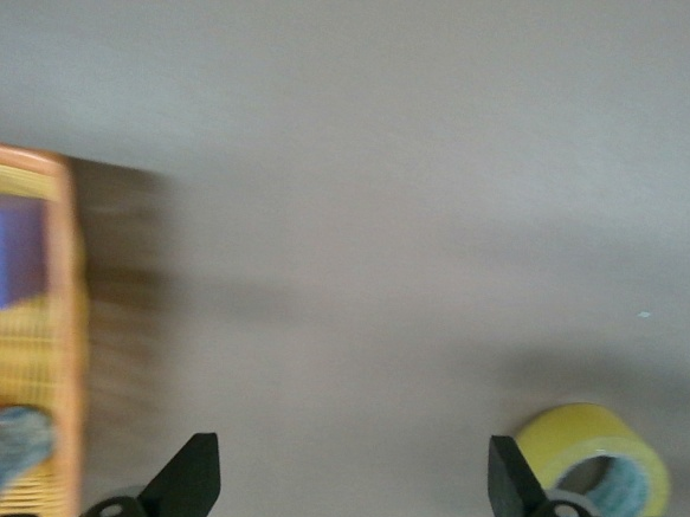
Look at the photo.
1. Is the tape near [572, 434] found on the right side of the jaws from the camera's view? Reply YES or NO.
YES
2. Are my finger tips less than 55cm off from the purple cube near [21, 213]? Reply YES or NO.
YES
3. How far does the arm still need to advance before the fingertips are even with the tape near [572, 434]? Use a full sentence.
Along the tool axis, the tape near [572, 434] sits beyond the tool tip by 17.0cm.
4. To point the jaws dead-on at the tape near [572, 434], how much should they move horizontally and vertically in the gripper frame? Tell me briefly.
Move the gripper 15.1cm to the right and 6.1cm down.
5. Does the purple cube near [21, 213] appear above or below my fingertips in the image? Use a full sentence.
The purple cube near [21, 213] appears above the fingertips in the image.
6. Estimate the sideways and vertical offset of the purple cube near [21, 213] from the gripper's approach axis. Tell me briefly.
Move 20.7cm to the left and 9.8cm up.
